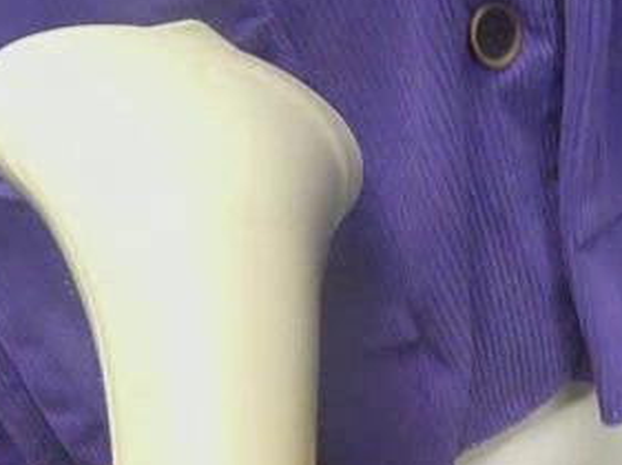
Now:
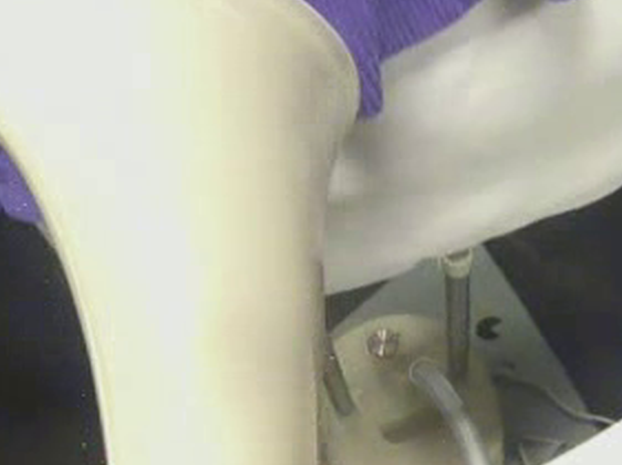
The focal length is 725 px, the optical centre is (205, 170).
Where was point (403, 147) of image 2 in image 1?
out of view
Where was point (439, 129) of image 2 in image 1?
out of view
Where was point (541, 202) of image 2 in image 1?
out of view
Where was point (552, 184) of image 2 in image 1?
out of view
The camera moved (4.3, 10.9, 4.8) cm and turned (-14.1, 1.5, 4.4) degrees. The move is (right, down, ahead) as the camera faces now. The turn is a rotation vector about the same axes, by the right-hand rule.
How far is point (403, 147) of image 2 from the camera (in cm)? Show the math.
Same point in image 1: out of view, so can't triangulate
Estimated depth ≈ 31.7 cm
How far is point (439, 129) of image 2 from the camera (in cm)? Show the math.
Same point in image 1: out of view, so can't triangulate
Estimated depth ≈ 31.0 cm
